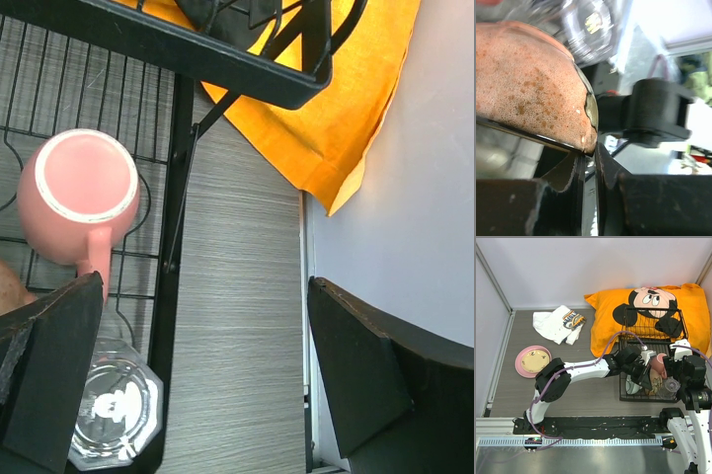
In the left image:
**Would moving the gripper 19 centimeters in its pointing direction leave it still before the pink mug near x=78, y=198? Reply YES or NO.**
NO.

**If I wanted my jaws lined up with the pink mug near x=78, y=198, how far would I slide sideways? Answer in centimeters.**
left 7.3

